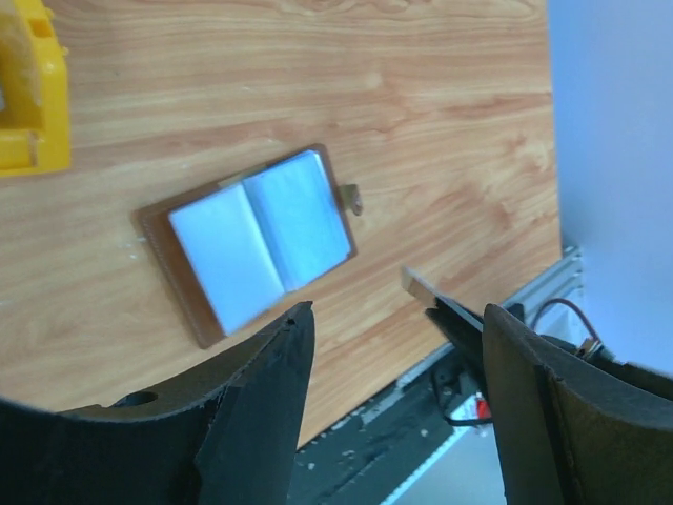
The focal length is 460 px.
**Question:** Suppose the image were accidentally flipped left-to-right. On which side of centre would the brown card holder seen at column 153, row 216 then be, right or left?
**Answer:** right

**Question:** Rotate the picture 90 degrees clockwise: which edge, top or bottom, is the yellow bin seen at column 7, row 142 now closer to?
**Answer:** top

